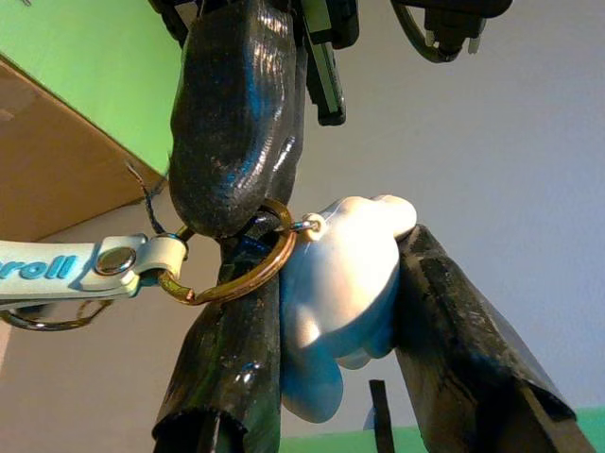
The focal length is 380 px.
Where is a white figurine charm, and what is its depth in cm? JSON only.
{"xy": [338, 280], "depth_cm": 7.3}
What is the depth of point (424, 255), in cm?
7.6
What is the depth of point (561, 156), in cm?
44.5
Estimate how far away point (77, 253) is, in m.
0.088
